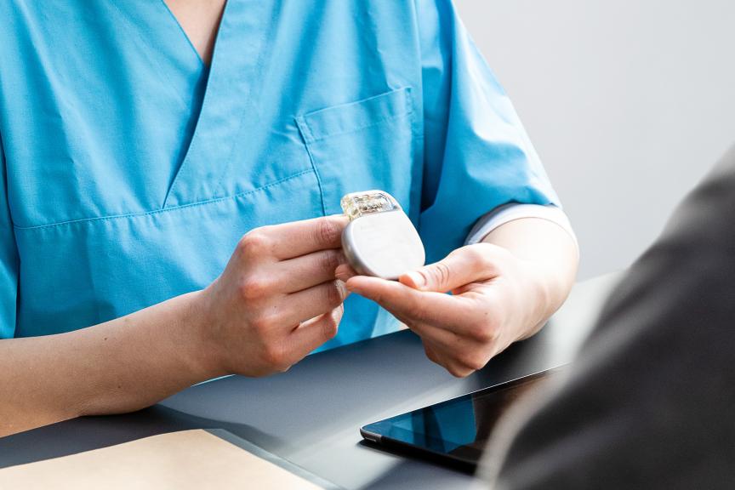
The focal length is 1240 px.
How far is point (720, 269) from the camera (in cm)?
48.6
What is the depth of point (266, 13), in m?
1.07
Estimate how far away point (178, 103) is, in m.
1.02
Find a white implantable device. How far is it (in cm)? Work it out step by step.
Pixel: (379, 236)
Edges: (350, 193), (404, 272)
Apparent span = √((404 − 350)² + (272 − 193)²) = 96 px
Actual span ≈ 6.5 cm
Depth = focal length × actual span / apparent span = 1240 × 6.5 / 96 = 84.0 cm
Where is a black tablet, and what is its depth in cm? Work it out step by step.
Pixel: (453, 423)
Edges: (370, 441), (564, 368)
Apparent span = √((564 − 370)² + (441 − 368)²) = 207 px
Actual span ≈ 13.5 cm
Depth = focal length × actual span / apparent span = 1240 × 13.5 / 207 = 80.9 cm
